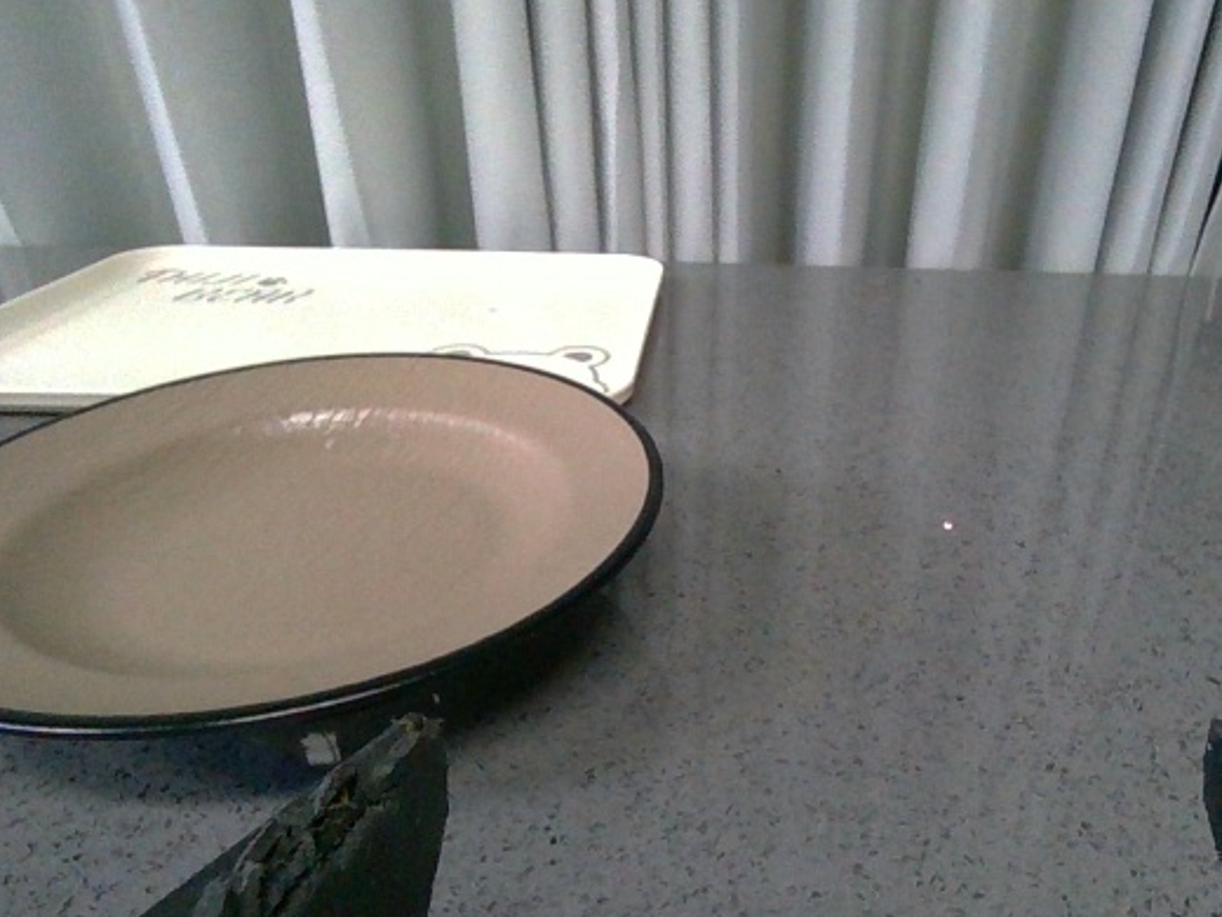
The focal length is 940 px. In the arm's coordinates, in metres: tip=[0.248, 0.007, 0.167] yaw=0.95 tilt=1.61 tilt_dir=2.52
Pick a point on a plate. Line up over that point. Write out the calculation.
Plate: pixel (276, 541)
Where the gripper would land: below the picture
Error right in the picture ≈ -0.163 m
Error up in the picture ≈ 0.200 m
Picture right, in the arm's axes = (cos(yaw), sin(yaw)) = (cos(0.95), sin(0.95)) = (0.582, 0.813)
Picture up, in the arm's axes = (-sin(yaw), cos(yaw)) = (-0.813, 0.582)
Move = error right × picture right + error up × picture up = -0.163 × (0.582, 0.813) + 0.200 × (-0.813, 0.582) = (-0.257, -0.016) m
Goal = tip + move = (0.248, 0.007) + (-0.257, -0.016) = (-0.009, -0.009) m
Length of the move = √((-0.257)² + (-0.016)²) = 0.257 m
Lined up to begin with (within 0.02 m)? 0.257 ≥ 0.02, so no
